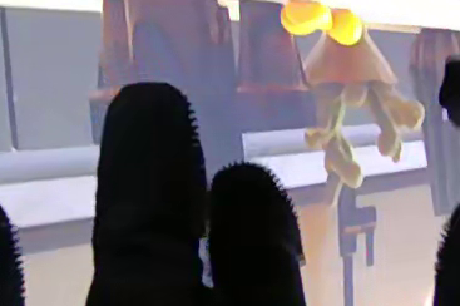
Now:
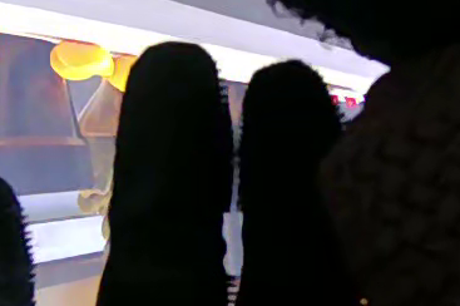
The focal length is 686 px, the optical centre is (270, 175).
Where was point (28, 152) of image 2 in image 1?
[265, 96]
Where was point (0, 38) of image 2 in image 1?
[241, 2]
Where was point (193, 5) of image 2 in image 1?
out of view
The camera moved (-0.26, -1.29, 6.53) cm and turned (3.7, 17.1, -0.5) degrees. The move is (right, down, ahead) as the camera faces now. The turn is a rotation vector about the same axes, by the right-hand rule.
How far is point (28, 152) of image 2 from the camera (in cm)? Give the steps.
In image 1: (265, 96)
Lens distortion: small
Corrected for the turn = (265, 96) rotated by (-3.7, -17.1, 0.5) degrees = (55, 137)
Parallax in x = 55 - 28 = 27 px
Pixels from centre = 55 - 270 = -215 px
Depth = (focal length * move right - pixels from centre * move ahead) / parallax = (686 * (-0.26) - (-215) * 6.53) / 27 = (-178.36 - (-1403.95)) / 27 = 1225.59 / 27 = 45.4 cm
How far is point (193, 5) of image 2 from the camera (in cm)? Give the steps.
In image 1: out of view, so can't triangulate
Depth by eye: about 59.2 cm
